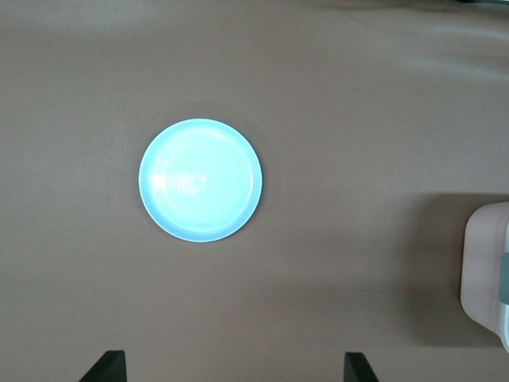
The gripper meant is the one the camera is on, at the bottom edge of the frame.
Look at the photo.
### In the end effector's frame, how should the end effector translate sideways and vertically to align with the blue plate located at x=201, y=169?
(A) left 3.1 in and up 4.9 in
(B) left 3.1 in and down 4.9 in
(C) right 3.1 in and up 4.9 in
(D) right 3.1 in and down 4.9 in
(A) left 3.1 in and up 4.9 in

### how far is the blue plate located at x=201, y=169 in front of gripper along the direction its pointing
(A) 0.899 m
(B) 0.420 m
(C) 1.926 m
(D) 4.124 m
(B) 0.420 m

